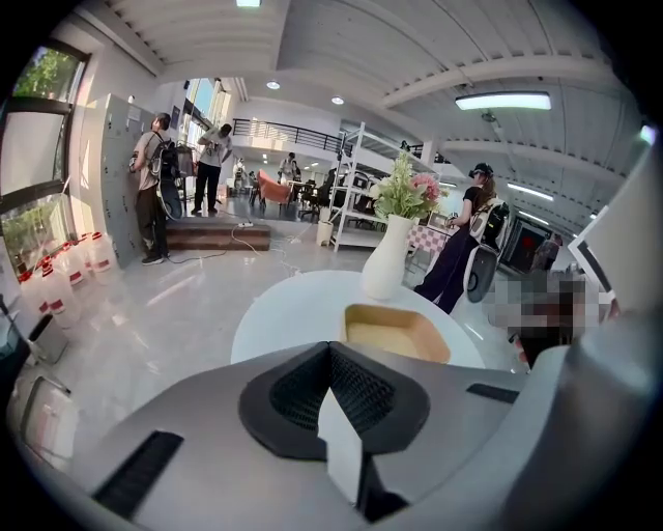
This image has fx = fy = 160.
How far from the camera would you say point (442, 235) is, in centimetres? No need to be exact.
144 cm
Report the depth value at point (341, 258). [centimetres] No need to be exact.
227 cm
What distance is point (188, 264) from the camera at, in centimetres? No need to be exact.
137 cm
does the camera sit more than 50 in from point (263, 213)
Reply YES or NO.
YES
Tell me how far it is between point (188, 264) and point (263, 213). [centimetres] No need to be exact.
194 cm
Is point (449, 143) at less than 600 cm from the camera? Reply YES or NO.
YES
